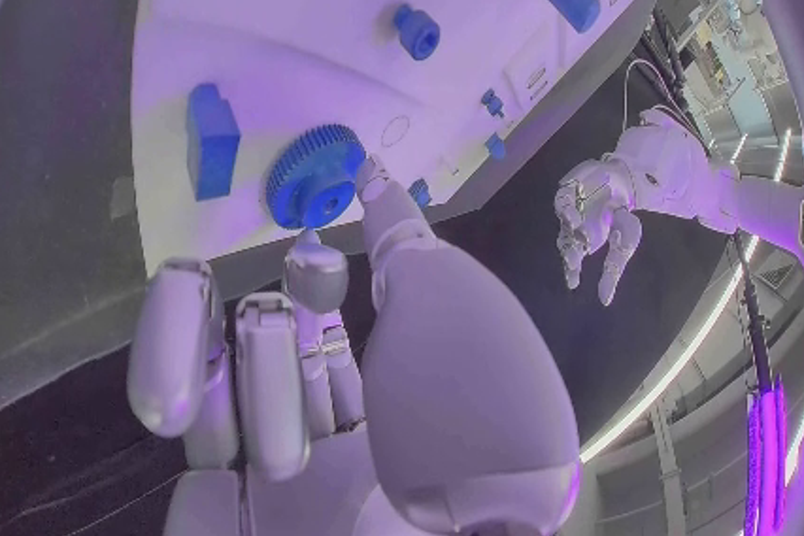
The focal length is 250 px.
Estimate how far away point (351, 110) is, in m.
0.120
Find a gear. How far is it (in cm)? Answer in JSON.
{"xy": [319, 174], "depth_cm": 12.2}
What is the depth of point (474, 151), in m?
0.292
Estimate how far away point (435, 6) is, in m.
0.087
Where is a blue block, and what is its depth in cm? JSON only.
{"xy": [214, 138], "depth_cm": 5.7}
